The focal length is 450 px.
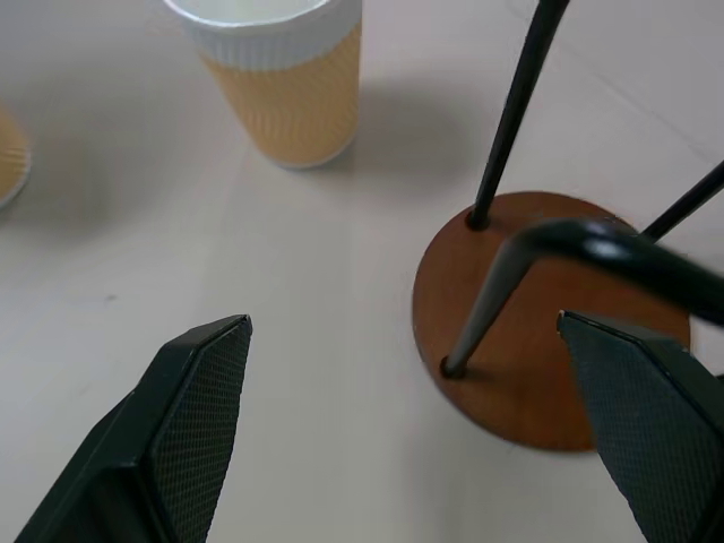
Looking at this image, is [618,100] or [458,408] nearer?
[458,408]

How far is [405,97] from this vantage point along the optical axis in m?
0.227

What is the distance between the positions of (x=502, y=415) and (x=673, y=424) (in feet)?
0.346

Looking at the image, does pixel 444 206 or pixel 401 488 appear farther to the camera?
pixel 444 206

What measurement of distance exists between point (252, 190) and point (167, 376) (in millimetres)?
155

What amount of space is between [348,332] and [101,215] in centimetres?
13.1

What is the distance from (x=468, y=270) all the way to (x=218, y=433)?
0.433 ft

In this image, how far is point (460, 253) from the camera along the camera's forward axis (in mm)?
190

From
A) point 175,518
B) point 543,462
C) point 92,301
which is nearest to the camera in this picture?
point 175,518

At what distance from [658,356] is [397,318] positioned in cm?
11.9

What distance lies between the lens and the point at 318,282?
19.4 centimetres

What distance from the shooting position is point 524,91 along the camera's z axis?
0.461 ft

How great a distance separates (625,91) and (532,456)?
185mm

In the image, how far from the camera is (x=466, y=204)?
20.4 centimetres

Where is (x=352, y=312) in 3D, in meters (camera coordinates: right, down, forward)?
(-0.001, 0.017, 0.188)

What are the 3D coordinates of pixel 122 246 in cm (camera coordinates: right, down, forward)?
(-10.7, -1.2, 20.3)

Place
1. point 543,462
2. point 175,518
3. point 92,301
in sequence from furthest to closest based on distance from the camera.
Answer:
point 92,301, point 543,462, point 175,518

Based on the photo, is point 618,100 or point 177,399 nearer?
point 177,399

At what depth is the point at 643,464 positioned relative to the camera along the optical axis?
7.3cm

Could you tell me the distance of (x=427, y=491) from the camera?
159mm

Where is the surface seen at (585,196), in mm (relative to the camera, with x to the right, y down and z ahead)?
(104, -34, 200)

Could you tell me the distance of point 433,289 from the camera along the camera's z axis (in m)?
0.187

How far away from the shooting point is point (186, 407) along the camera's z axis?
6.7 centimetres
